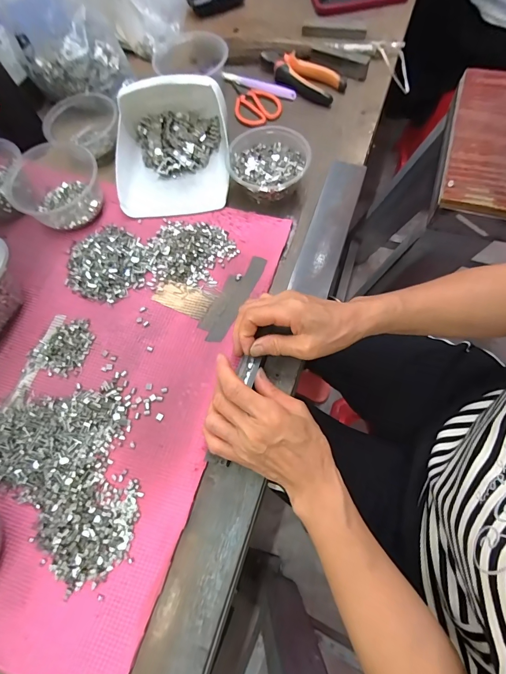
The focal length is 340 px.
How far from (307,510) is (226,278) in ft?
0.878

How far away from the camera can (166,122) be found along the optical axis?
491 millimetres

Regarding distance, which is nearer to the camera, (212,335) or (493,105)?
(212,335)

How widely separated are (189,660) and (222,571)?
7.1 cm

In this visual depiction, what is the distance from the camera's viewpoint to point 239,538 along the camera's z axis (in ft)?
1.077

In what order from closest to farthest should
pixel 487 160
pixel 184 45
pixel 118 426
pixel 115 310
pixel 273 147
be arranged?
1. pixel 118 426
2. pixel 115 310
3. pixel 273 147
4. pixel 487 160
5. pixel 184 45

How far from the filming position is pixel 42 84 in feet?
1.705

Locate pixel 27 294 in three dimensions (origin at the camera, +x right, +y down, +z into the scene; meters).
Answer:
(-0.288, -0.054, 0.438)

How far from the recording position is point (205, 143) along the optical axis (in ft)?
1.659

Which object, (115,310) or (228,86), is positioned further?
(228,86)

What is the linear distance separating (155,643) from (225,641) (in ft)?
2.447

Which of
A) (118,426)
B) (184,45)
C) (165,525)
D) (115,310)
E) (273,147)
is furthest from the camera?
(184,45)

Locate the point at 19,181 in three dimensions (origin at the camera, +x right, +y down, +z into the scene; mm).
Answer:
(-313, -209, 461)

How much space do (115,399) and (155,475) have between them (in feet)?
0.307

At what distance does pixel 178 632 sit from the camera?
1.000 ft

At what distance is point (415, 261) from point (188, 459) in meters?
0.515

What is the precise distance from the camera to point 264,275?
42.1cm

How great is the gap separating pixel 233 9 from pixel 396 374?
2.423 feet

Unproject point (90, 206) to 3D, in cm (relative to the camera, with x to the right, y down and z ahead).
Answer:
(-21.8, -17.5, 46.0)

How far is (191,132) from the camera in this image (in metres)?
0.492

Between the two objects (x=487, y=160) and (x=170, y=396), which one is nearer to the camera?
(x=170, y=396)

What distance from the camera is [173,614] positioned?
0.310 metres

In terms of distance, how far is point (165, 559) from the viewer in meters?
0.321
